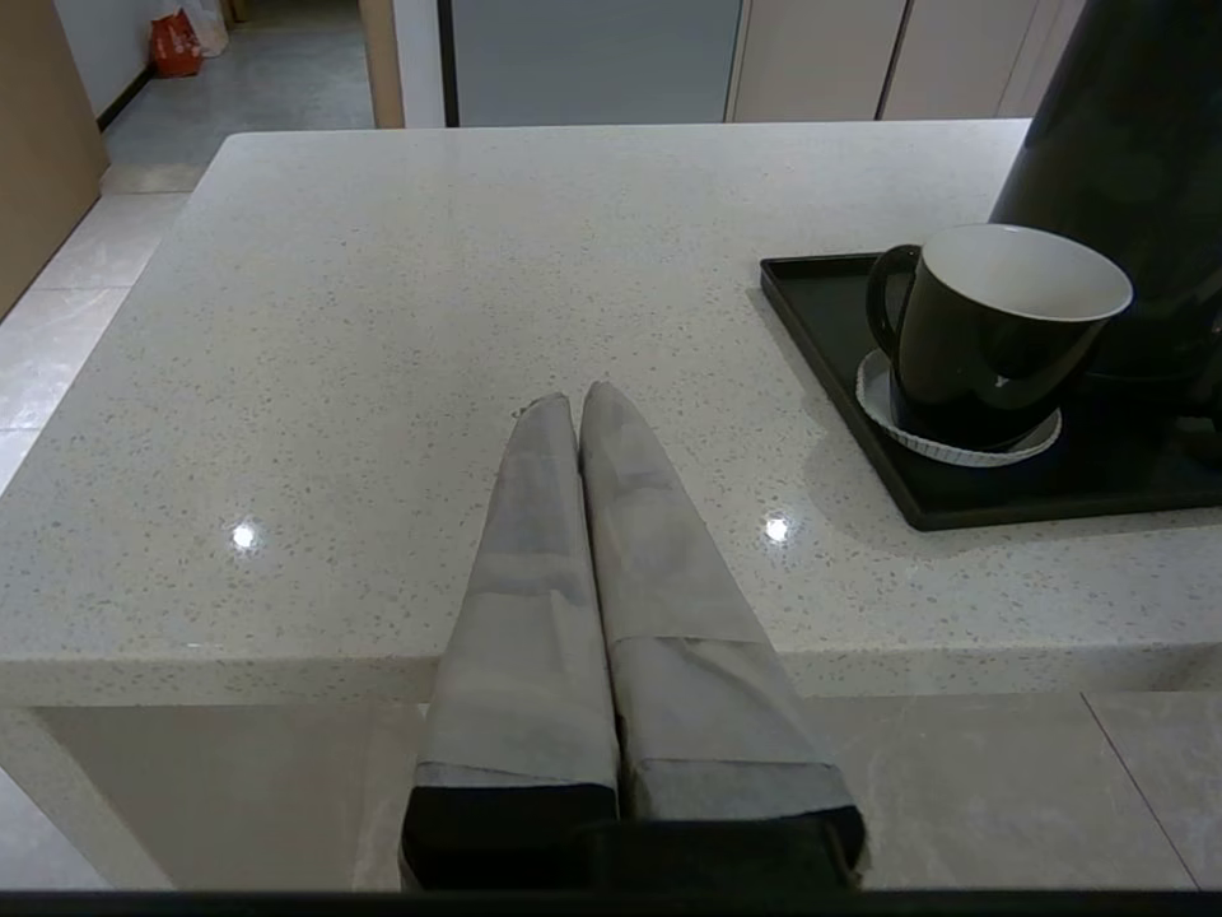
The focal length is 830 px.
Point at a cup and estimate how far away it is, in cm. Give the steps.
Pixel: (1016, 294)
Edges: (903, 428), (1037, 231)
Size in the image = sqrt((1037 - 903)^2 + (428 - 231)^2) = 238 px
Actual size ≈ 11.5 cm
Depth = focal length * actual size / size in the image = 830 * 11.5 / 238 = 40.1 cm
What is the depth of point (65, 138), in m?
2.189
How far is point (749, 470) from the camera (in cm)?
43.1
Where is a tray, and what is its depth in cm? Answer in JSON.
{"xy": [1136, 460], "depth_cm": 42.2}
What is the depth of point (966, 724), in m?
1.107
